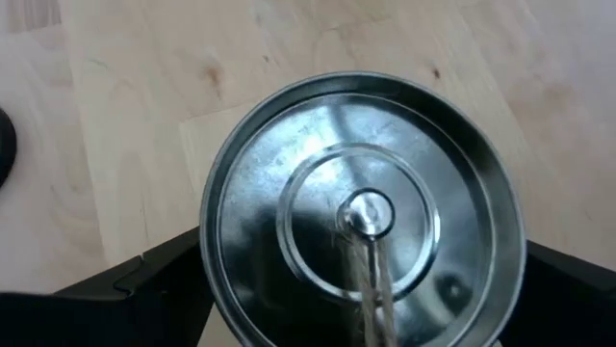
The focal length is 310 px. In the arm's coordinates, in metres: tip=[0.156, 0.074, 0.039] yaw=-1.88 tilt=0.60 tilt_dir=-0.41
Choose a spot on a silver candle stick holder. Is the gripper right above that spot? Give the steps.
Silver candle stick holder: pixel (361, 212)
Where the gripper would land: (341, 228)
Offset right in the picture ≈ 0.000 m
Offset up in the picture ≈ 0.002 m
Picture right, in the arm's axes = (cos(yaw), sin(yaw)) = (cos(-1.88), sin(-1.88)) = (-0.304, -0.953)
Picture up, in the arm's axes = (-sin(yaw), cos(yaw)) = (0.953, -0.304)
Move = offset right * picture right + offset up * picture up = 0.000 * (-0.304, -0.953) + 0.002 * (0.953, -0.304) = (0.002, -0.001) m
New position = tip + move = (0.156, 0.074) + (0.002, -0.001) = (0.158, 0.073) m
Length of the move = sqrt(0.002^2 + (-0.001)^2) = 0.002 m
Lined up (within 0.02 m)? 0.002 < 0.02, so yes
